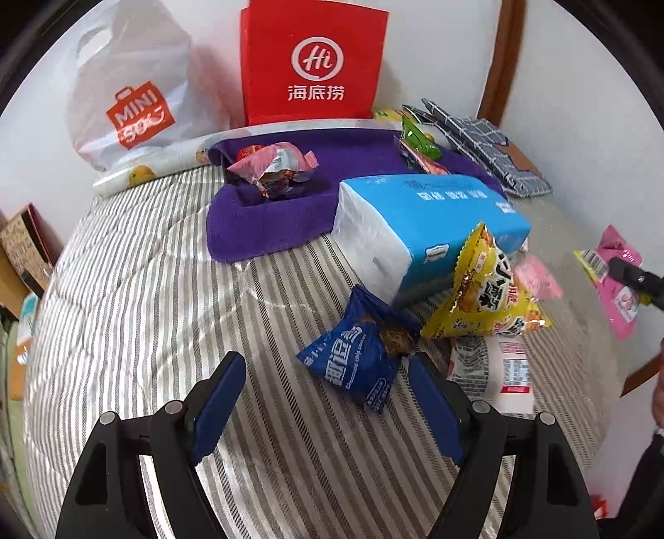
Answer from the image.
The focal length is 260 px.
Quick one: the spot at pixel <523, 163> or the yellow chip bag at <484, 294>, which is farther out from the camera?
spot at pixel <523, 163>
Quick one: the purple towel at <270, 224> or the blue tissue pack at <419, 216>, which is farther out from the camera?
purple towel
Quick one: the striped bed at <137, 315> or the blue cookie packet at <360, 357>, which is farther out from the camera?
striped bed
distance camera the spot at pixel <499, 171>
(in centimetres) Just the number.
33.7
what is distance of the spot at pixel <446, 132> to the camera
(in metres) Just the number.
0.412
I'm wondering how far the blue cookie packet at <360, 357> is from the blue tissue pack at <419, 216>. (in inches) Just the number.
3.5
